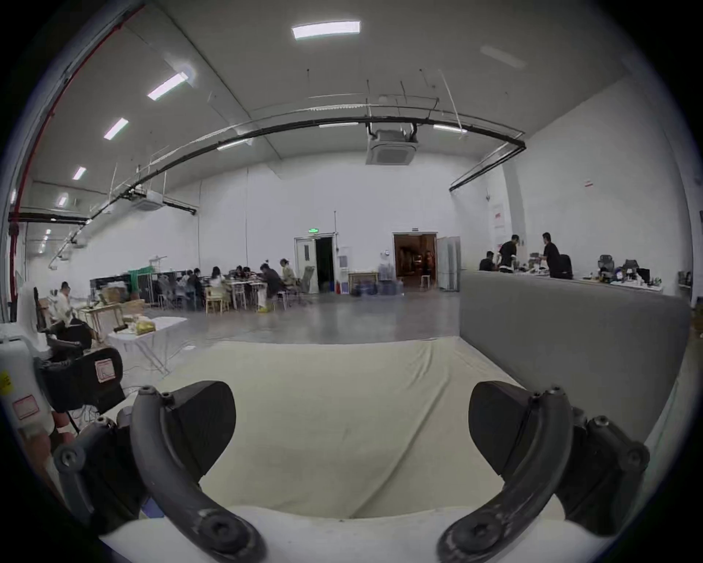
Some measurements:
[INFO] range to pixel (452, 146): 6.21m
[INFO] distance camera to pixel (416, 406): 0.74m
[INFO] range pixel (452, 146) to pixel (175, 320): 9.02m
